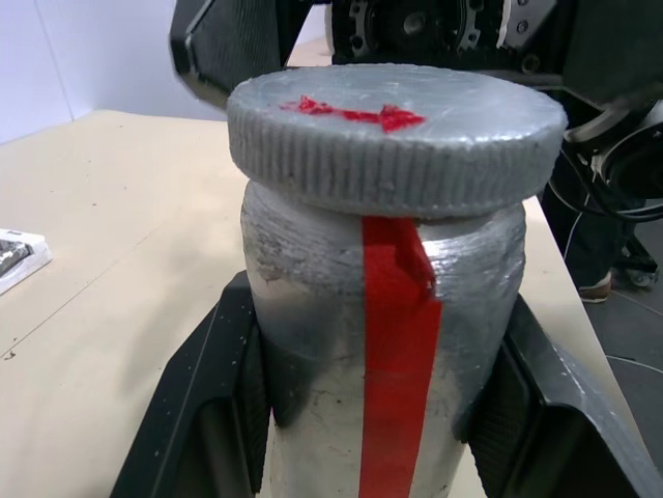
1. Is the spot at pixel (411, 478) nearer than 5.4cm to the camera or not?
no
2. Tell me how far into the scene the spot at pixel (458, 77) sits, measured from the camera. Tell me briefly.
It's 7.5cm away.
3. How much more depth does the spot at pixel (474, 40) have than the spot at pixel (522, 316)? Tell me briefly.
The spot at pixel (474, 40) sits 5.9cm further back.
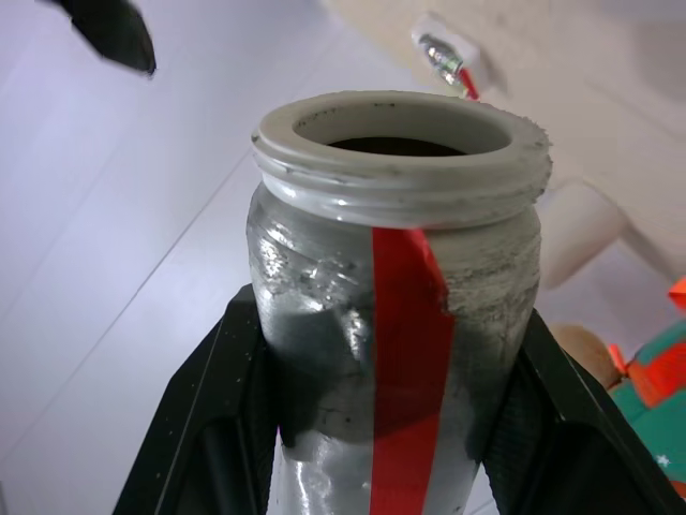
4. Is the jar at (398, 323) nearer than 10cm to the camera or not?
yes
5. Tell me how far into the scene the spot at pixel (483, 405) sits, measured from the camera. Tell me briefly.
It's 6.7cm away.
